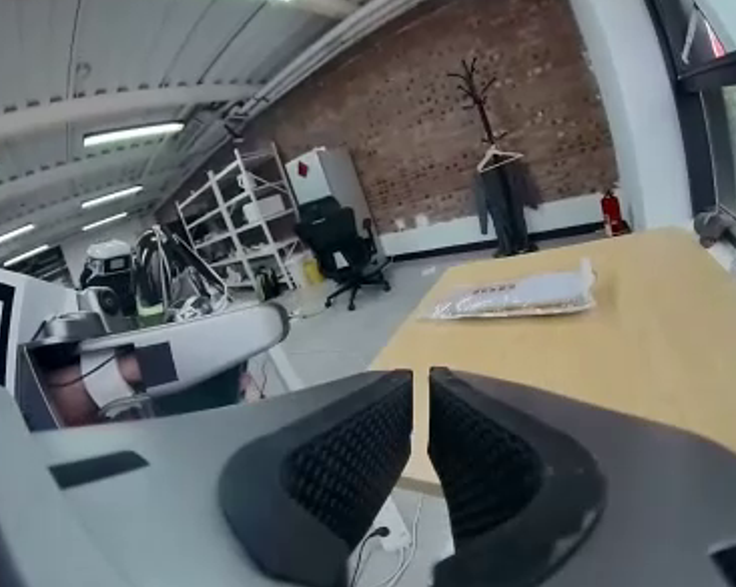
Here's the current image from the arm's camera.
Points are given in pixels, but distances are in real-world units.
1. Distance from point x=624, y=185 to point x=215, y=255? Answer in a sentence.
The segment joining point x=215, y=255 and point x=624, y=185 has a length of 20.8 feet.
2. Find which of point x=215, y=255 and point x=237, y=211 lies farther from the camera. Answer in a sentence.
Of point x=215, y=255 and point x=237, y=211, the more distant from the viewpoint is point x=215, y=255.
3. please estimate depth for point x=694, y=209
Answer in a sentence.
Point x=694, y=209 sits 3.0 feet from the camera.
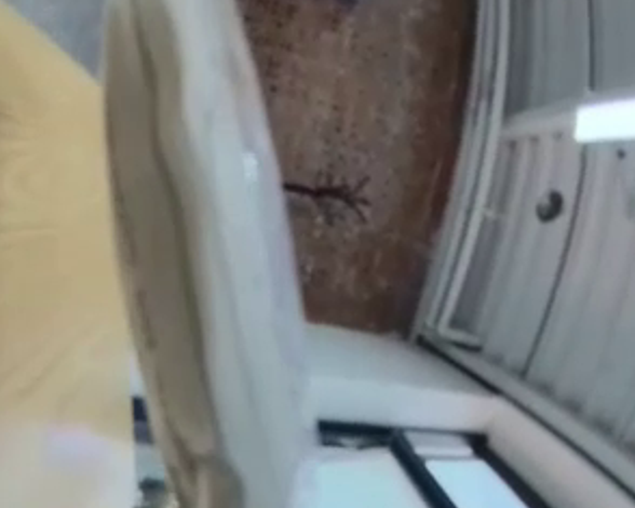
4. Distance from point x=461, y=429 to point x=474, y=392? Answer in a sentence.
The segment joining point x=474, y=392 and point x=461, y=429 has a length of 0.8 feet.
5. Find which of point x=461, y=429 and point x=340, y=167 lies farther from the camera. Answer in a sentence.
Of point x=461, y=429 and point x=340, y=167, the more distant from the viewpoint is point x=340, y=167.
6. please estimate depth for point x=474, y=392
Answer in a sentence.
Point x=474, y=392 sits 6.2 feet from the camera.
